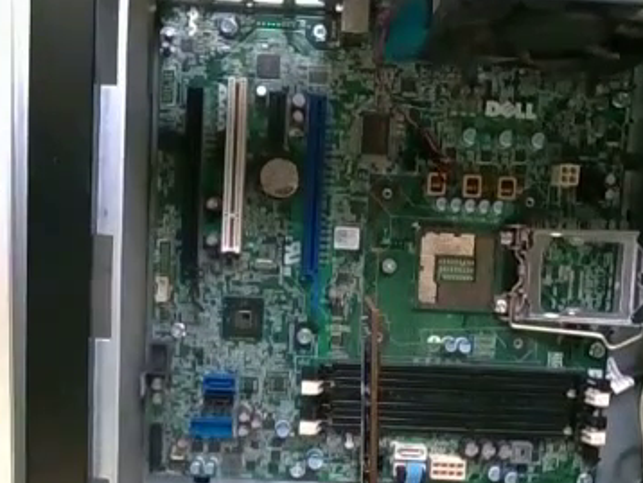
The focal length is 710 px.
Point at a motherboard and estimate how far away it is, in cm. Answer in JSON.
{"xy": [327, 178], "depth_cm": 36.4}
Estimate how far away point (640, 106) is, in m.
0.366
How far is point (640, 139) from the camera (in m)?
0.368
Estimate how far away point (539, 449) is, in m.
0.384
